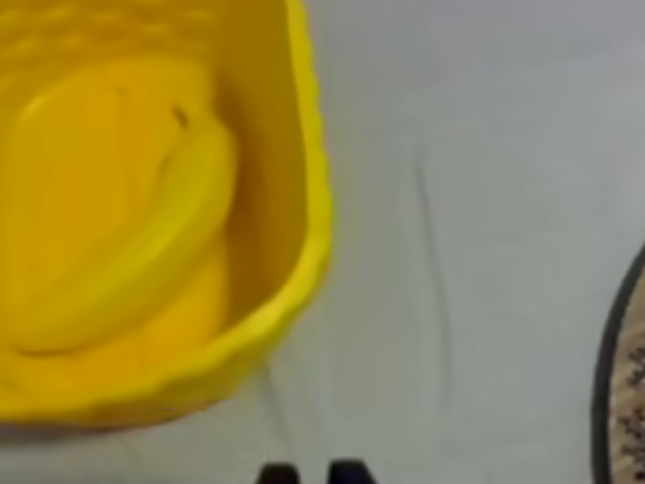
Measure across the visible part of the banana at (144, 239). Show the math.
Actual size ≈ 13.1 cm
Edges: (51, 351), (230, 137)
Size in pixels = √((230 − 51)² + (351 − 137)²) = 279 px
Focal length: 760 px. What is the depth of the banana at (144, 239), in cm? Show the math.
Distance = focal length × actual size / size in pixels = 760 × 13.1 / 279 = 35.7 cm
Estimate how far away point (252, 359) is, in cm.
27.0
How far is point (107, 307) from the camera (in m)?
0.34
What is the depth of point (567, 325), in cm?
36.1
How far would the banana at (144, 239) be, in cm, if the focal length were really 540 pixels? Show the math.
Distance = focal length × actual size / size in pixels = 540 × 13.1 / 279 = 25.4 cm
